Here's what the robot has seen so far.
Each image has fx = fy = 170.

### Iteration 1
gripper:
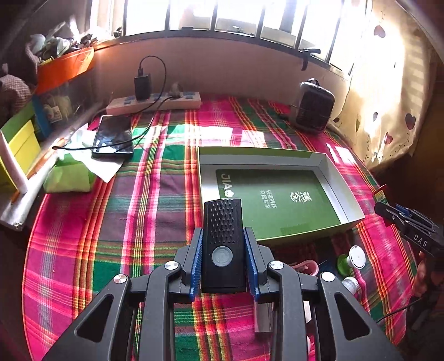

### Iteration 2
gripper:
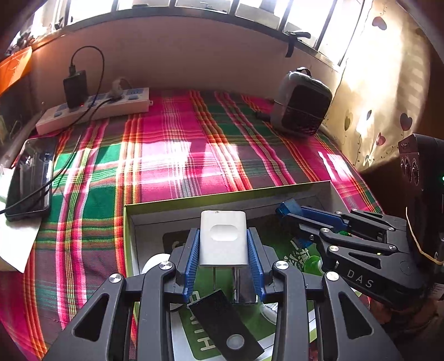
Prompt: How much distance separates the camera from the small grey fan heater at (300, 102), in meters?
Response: 0.269 meters

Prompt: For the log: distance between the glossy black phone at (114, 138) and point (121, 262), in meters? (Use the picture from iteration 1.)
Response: 0.220 meters

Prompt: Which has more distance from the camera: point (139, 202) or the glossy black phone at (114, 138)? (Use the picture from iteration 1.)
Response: the glossy black phone at (114, 138)

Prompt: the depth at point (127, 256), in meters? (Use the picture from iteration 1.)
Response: 0.159 meters

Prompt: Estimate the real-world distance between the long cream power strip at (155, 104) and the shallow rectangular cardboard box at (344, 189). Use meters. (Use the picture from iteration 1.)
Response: 0.452 meters

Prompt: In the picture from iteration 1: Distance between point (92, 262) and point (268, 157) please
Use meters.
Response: 0.296 meters

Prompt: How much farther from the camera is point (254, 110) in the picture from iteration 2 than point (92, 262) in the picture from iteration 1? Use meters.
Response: 0.234 meters

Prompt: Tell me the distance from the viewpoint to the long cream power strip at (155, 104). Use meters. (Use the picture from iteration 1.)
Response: 0.370 meters

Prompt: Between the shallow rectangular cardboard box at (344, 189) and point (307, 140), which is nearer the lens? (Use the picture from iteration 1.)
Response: the shallow rectangular cardboard box at (344, 189)

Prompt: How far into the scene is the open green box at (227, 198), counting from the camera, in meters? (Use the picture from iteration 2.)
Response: 0.152 meters

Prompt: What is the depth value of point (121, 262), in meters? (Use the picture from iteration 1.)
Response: 0.152 meters

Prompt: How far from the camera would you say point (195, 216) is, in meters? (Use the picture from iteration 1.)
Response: 0.206 meters

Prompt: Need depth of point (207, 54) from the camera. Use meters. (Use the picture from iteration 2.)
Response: 0.315 meters

